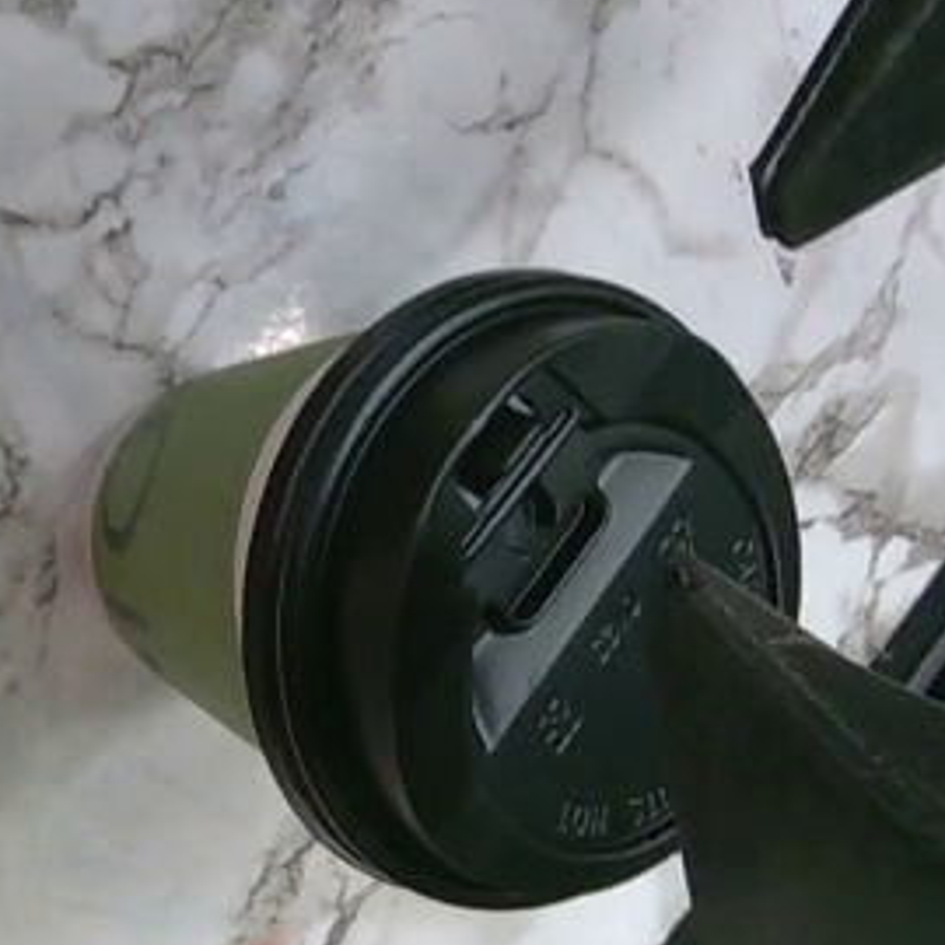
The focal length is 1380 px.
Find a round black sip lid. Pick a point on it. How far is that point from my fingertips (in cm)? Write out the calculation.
Where the fingertips would meet: pixel (311, 582), depth: about 14.9 cm
Round black sip lid: pixel (488, 477), depth: about 16.8 cm
Forward = object depth - fingertip depth = 16.8 - 14.9 = 1.9 cm
Right of the fingertips: about 2.1 cm
Down from the fingertips: about -1.0 cm
Distance = sqrt(forward^2 + right^2 + down^2) = sqrt(1.9^2 + 2.1^2 + (-1.0)^2) = 3.0 cm
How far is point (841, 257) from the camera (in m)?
0.385
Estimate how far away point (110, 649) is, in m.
0.276
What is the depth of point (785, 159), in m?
0.157
